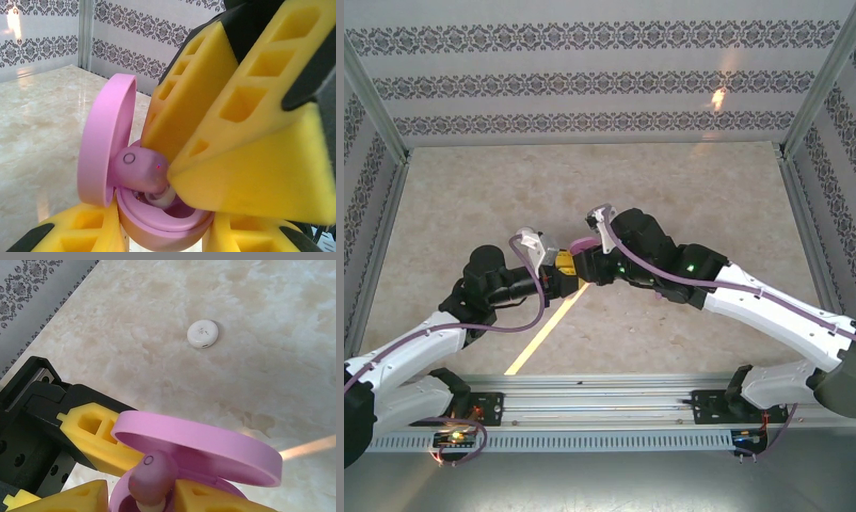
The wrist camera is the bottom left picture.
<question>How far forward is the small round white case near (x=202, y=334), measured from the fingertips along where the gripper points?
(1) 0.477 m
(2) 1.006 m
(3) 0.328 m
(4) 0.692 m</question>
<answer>(3) 0.328 m</answer>
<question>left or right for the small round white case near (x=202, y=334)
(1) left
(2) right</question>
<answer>(2) right</answer>
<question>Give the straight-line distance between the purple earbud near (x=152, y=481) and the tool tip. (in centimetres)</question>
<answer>1.1 cm</answer>
